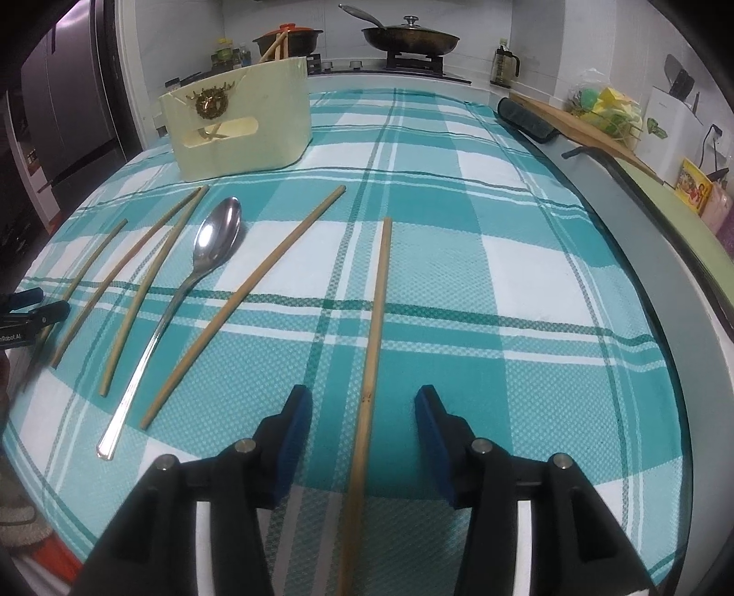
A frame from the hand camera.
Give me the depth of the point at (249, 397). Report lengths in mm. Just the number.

123

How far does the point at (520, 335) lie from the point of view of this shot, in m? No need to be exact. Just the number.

0.14

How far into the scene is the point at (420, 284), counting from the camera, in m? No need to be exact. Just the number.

0.16

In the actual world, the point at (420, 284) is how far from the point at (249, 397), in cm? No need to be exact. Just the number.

11

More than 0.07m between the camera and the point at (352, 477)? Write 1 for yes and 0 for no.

1

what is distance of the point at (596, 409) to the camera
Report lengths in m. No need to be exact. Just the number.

0.11

